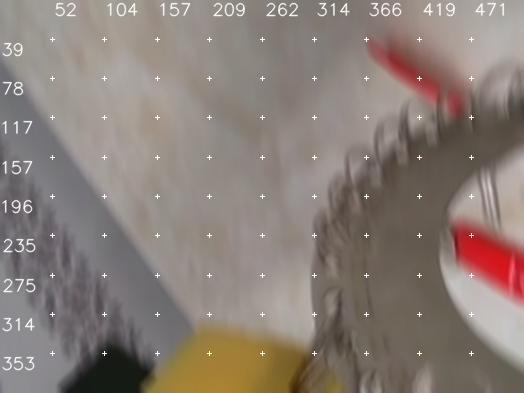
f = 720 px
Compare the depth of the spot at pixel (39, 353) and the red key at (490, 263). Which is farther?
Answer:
spot at pixel (39, 353)
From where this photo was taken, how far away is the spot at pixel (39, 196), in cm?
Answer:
76.8
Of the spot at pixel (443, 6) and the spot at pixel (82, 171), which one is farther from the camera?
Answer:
spot at pixel (82, 171)
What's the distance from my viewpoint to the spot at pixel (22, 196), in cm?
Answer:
76.2
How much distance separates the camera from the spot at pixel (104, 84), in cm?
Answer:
55.1
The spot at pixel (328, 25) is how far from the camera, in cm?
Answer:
30.8
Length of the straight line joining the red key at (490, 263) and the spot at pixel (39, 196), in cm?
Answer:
57.2
